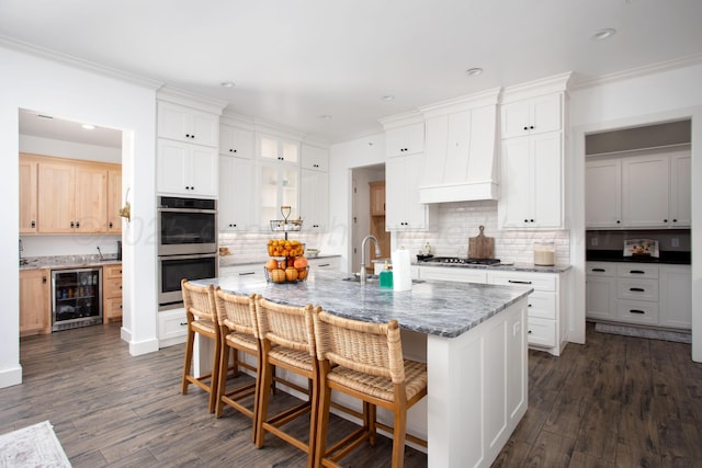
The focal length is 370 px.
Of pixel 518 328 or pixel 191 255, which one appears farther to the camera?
pixel 191 255

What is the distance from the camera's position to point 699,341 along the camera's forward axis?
11.8 ft

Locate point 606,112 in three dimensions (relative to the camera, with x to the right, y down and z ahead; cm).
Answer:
(283, -135, 405)

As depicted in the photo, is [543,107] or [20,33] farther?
[543,107]

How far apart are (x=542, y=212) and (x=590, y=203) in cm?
200

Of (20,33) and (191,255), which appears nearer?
(20,33)

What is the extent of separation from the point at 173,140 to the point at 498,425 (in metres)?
4.27

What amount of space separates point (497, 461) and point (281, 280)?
1867 mm

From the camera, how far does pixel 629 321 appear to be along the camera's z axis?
16.1 ft

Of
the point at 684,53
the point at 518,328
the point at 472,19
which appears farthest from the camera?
the point at 684,53

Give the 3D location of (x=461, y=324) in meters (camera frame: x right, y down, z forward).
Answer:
(0.49, 0.41, 1.63)

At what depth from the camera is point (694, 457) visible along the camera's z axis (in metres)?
2.10

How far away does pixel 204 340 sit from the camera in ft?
10.3

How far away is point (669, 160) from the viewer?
496 cm

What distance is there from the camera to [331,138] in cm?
654

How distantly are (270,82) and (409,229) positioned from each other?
8.90 ft

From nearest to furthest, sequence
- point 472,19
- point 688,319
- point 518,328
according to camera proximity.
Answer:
1. point 518,328
2. point 472,19
3. point 688,319

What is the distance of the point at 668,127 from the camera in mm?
4809

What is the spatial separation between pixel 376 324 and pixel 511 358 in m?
1.21

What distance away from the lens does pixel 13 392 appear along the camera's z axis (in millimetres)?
3014

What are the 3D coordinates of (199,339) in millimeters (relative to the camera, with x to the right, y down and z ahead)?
(-1297, 899, 3117)

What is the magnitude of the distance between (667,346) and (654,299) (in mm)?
850

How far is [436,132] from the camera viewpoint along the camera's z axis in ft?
16.2
